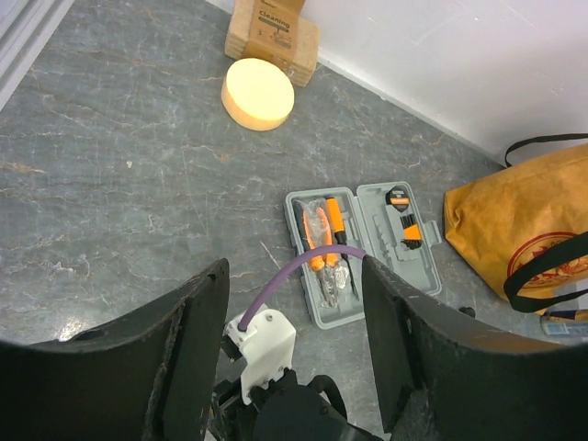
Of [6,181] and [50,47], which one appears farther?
[50,47]

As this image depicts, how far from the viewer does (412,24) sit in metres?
0.60

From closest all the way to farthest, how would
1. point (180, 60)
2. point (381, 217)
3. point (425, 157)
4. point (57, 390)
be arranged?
point (57, 390)
point (180, 60)
point (381, 217)
point (425, 157)

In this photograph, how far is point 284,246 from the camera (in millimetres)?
528

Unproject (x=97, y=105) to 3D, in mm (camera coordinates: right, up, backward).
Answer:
(-266, 153, -470)

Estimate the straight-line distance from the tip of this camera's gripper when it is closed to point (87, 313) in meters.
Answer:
0.35

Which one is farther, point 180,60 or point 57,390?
point 180,60

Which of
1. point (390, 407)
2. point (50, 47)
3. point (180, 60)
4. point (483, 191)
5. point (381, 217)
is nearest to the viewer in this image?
point (390, 407)

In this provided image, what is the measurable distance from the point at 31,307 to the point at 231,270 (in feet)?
0.73

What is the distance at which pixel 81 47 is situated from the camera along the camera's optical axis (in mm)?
482

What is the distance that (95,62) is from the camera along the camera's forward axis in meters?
0.48

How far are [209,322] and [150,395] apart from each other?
0.04 m

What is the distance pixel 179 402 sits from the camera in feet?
0.29

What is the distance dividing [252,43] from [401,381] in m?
0.56

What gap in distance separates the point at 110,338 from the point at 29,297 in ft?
1.33

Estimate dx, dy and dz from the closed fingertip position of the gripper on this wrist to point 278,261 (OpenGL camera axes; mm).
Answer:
(-28, -37, -368)

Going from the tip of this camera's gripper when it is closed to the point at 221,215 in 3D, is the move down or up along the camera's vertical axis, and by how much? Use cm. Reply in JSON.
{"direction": "up", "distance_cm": 2.8}

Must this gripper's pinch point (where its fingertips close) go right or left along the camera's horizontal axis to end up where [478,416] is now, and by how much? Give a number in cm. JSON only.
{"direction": "right", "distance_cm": 3.2}

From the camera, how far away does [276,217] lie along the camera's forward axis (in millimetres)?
536

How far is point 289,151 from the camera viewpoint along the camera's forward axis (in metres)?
0.58

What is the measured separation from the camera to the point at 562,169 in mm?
588

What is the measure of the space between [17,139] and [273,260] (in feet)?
1.13

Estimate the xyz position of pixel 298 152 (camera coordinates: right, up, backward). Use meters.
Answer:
(-0.002, 0.113, -0.587)

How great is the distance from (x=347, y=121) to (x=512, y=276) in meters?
0.39

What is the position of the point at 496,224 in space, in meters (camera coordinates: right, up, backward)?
(0.340, -0.005, -0.618)

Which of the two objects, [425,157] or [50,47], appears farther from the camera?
[425,157]

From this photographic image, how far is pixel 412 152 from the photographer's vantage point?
2.319 feet
